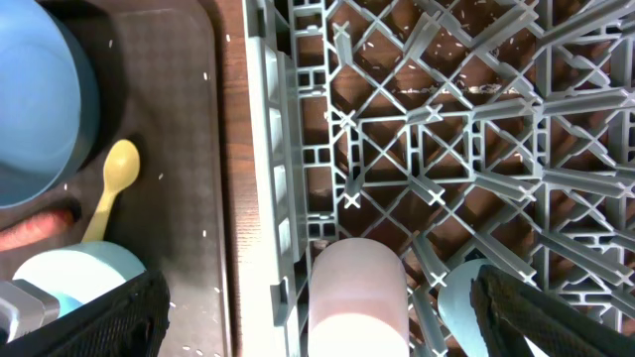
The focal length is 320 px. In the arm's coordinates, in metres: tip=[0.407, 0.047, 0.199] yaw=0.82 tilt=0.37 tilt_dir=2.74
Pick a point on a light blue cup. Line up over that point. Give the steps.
Light blue cup: at (50, 94)
Where the gripper would land: (343, 198)
Offset right in the picture ≈ -0.299 m
Offset up in the picture ≈ 0.096 m
Picture right, in the arm's axes = (cos(yaw), sin(yaw)) = (cos(0.82), sin(0.82)) = (0.682, 0.731)
Picture up, in the arm's axes = (-sin(yaw), cos(yaw)) = (-0.731, 0.682)
Move = offset right * picture right + offset up * picture up = -0.299 * (0.682, 0.731) + 0.096 * (-0.731, 0.682) = (-0.274, -0.153) m
Target = tip + move = (0.407, 0.047) + (-0.274, -0.153) = (0.133, -0.106) m
Distance to move = sqrt((-0.274)^2 + (-0.153)^2) = 0.314 m
Already lined up (within 0.02 m)? 0.314 >= 0.02, so no
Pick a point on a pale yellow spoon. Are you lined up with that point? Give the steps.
Pale yellow spoon: at (122, 165)
Where the gripper would land: (343, 198)
Offset right in the picture ≈ -0.216 m
Offset up in the picture ≈ 0.026 m
Picture right, in the arm's axes = (cos(yaw), sin(yaw)) = (cos(0.82), sin(0.82)) = (0.682, 0.731)
Picture up, in the arm's axes = (-sin(yaw), cos(yaw)) = (-0.731, 0.682)
Move = offset right * picture right + offset up * picture up = -0.216 * (0.682, 0.731) + 0.026 * (-0.731, 0.682) = (-0.166, -0.140) m
Target = tip + move = (0.407, 0.047) + (-0.166, -0.140) = (0.241, -0.093) m
Distance to move = sqrt((-0.166)^2 + (-0.140)^2) = 0.217 m
Lined up (within 0.02 m)? 0.217 >= 0.02, so no
